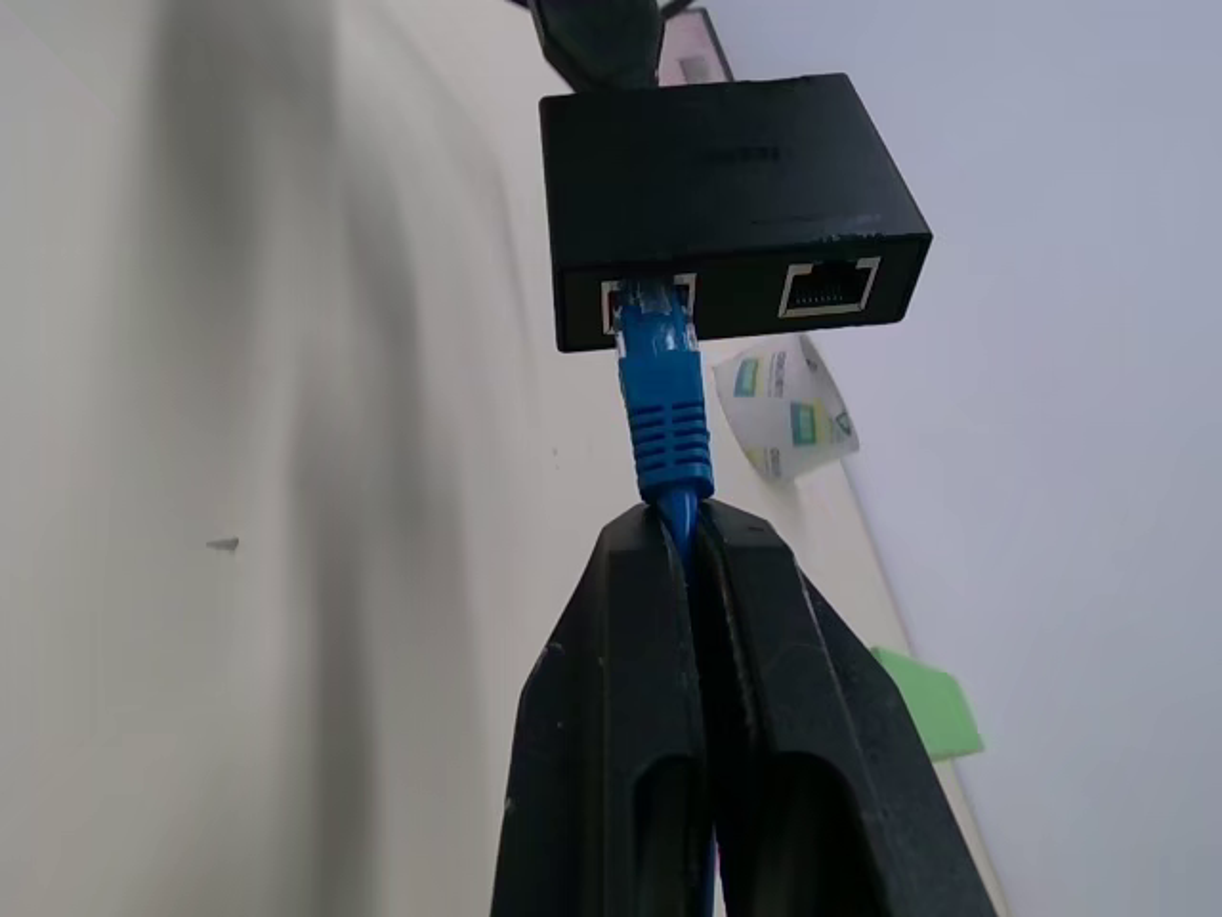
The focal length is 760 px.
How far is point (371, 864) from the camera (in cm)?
14.7
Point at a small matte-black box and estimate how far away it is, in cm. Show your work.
Position in the image: (760, 191)
Endpoints: (550, 224), (912, 197)
Size in pixels = sqrt((912 - 550)^2 + (224 - 197)^2) = 363 px
Physical size ≈ 5.7 cm
Depth = focal length * physical size / size in pixels = 760 * 5.7 / 363 = 11.9 cm
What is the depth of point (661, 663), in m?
0.064
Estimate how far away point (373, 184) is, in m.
0.262
